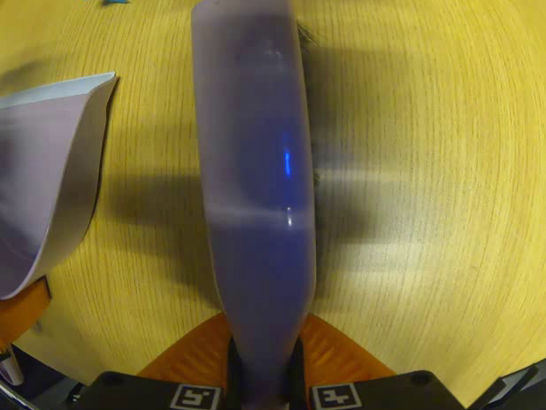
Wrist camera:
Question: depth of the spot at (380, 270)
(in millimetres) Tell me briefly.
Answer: The camera is separated from the spot at (380, 270) by 145 mm.

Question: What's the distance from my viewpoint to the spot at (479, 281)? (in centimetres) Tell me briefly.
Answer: In camera coordinates, the spot at (479, 281) has a depth of 14 cm.

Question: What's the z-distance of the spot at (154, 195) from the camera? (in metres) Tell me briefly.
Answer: In camera coordinates, the spot at (154, 195) has a depth of 0.15 m.

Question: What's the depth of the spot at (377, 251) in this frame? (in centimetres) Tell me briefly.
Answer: The depth of the spot at (377, 251) is 14 cm.

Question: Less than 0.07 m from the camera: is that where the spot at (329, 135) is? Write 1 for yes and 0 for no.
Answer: 0

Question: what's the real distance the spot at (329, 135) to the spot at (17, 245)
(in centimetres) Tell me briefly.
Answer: The distance from the spot at (329, 135) to the spot at (17, 245) is 28 cm.

